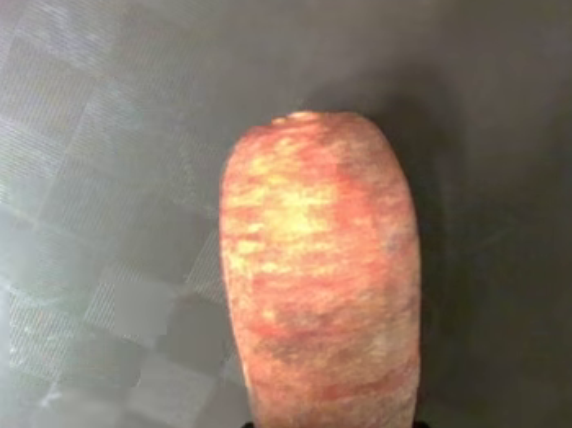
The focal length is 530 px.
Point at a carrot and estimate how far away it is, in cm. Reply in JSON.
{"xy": [317, 231], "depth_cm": 6.4}
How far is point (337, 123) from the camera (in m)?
0.067
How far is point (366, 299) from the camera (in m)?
0.067
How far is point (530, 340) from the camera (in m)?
0.102
